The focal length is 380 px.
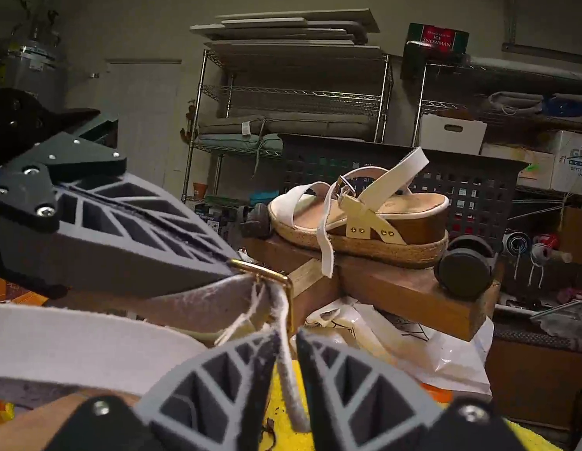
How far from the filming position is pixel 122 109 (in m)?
3.19

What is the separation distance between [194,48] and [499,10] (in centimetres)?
222.1

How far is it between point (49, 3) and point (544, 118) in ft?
13.46

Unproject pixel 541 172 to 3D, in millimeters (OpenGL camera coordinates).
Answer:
(1343, 289, -1917)

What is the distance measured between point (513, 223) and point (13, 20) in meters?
4.26

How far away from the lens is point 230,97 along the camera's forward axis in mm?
2836

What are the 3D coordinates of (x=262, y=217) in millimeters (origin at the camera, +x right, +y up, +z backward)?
(-38, 12, -495)

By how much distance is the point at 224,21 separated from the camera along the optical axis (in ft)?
7.51

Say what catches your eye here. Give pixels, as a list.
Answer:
- strap [288,371]
- gold buckle [269,274]

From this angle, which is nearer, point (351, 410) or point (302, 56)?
point (351, 410)

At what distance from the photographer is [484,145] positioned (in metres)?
2.02

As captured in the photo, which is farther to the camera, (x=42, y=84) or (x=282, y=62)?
(x=42, y=84)

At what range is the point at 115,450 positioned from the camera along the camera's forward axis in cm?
6.0

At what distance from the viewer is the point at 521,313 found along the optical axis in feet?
5.18

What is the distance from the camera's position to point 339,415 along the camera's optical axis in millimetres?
76

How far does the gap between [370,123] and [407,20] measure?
836 mm

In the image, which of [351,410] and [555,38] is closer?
[351,410]

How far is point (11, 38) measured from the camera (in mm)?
2941
